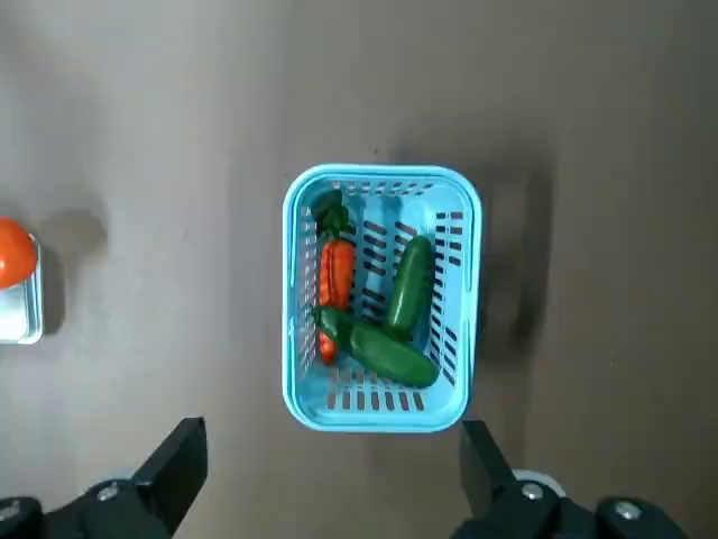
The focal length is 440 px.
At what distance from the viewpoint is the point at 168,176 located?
0.569 m

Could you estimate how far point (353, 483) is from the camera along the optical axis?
62.7 centimetres

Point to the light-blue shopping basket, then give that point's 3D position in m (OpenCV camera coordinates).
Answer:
(296, 303), at (-0.066, 0.033, 0.449)

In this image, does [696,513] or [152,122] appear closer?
[152,122]

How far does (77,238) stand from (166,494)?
58.0 cm

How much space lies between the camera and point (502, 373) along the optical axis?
0.611m

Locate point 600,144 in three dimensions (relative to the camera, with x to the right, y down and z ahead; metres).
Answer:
(0.319, -0.169, 0.573)

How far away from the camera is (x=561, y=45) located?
55.6 centimetres

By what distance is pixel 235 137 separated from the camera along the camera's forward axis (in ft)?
1.850

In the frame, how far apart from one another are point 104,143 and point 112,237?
0.123 m

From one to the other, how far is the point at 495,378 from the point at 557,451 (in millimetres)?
147

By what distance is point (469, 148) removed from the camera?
57.1 centimetres

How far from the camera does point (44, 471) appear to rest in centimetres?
61.7

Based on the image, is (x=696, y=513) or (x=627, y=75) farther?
(x=696, y=513)

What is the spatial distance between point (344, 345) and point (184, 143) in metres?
0.334

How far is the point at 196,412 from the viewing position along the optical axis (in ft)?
2.002

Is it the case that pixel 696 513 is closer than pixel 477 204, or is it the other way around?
pixel 477 204

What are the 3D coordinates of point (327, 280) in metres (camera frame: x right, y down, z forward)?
(-0.042, 0.011, 0.554)
